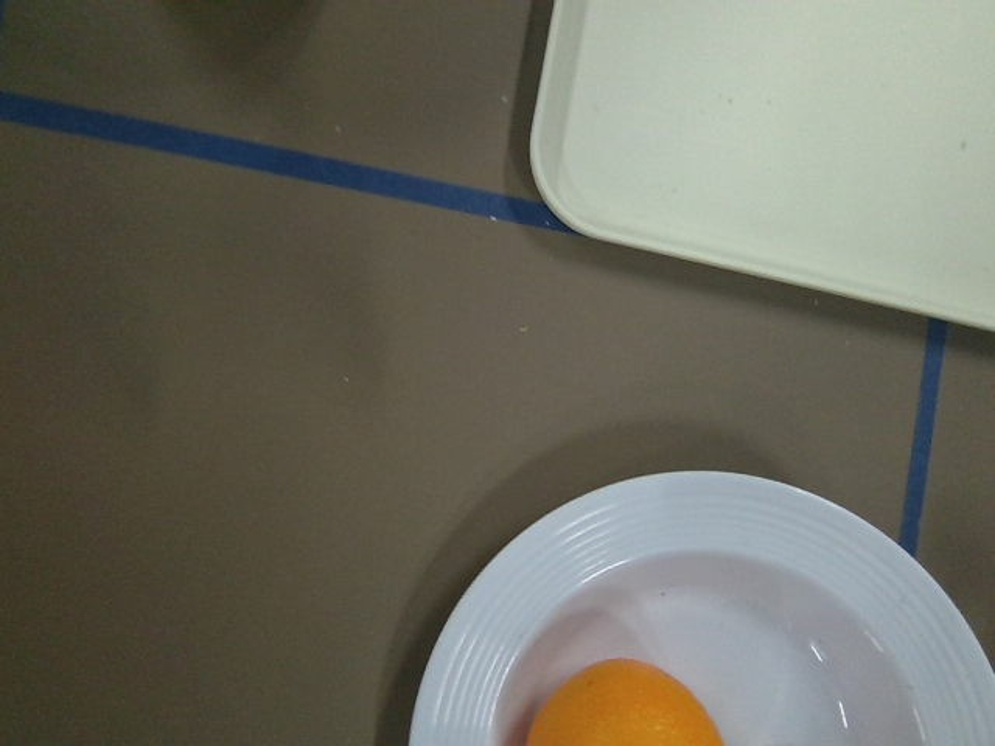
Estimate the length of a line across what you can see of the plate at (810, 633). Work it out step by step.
True size ≈ 20.4 cm
Edge pixels: (454, 609), (956, 609)
Size in the image = 956 − 454 = 502 px
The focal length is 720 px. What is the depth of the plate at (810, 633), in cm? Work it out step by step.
Distance from the camera = focal length × true size / size in the image = 720 × 20.4 / 502 = 29.3 cm
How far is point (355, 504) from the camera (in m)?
0.28
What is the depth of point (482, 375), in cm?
29.3
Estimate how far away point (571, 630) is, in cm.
28.2
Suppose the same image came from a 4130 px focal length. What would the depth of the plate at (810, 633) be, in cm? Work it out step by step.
Distance from the camera = focal length × true size / size in the image = 4130 × 20.4 / 502 = 167.8 cm
